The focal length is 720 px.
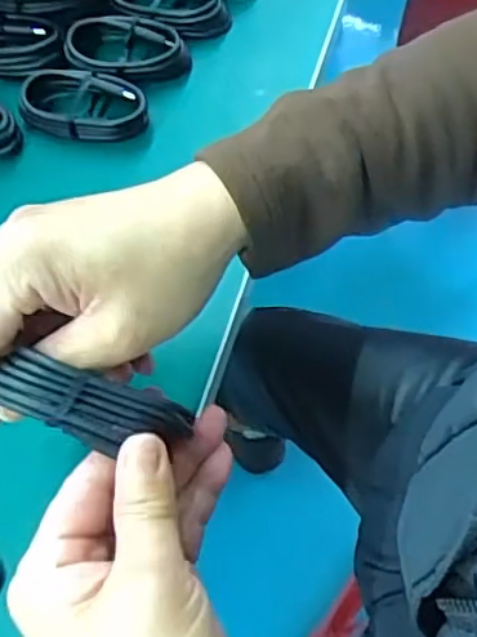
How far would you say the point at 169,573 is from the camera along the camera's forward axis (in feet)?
0.773

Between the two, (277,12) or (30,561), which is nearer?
(30,561)

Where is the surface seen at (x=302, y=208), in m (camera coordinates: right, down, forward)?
(0.025, -0.043, 0.278)

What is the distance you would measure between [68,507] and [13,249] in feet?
0.300

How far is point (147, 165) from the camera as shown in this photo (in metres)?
0.424

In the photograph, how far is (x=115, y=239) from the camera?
0.252 metres

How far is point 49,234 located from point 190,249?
0.048 metres

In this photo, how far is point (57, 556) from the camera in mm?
247

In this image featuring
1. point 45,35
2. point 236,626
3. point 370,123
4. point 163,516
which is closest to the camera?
point 163,516

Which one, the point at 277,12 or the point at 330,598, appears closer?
the point at 277,12

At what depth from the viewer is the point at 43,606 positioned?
0.241m

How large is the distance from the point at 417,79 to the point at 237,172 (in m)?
0.087

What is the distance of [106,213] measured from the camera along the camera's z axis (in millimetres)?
260

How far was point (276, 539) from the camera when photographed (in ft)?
3.316

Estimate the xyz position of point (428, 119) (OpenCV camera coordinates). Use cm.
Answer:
(7.7, -8.0, 28.4)

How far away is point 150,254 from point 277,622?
0.845 meters

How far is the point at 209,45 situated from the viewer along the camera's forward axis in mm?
448

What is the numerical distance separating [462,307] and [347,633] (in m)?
0.456

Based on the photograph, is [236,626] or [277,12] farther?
[236,626]

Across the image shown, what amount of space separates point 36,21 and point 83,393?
28.0 cm

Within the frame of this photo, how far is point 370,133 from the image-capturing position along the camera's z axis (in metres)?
0.278

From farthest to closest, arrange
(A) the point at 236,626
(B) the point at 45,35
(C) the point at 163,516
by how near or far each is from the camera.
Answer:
1. (A) the point at 236,626
2. (B) the point at 45,35
3. (C) the point at 163,516

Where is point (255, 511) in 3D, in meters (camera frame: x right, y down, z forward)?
(0.025, 0.271, 1.017)
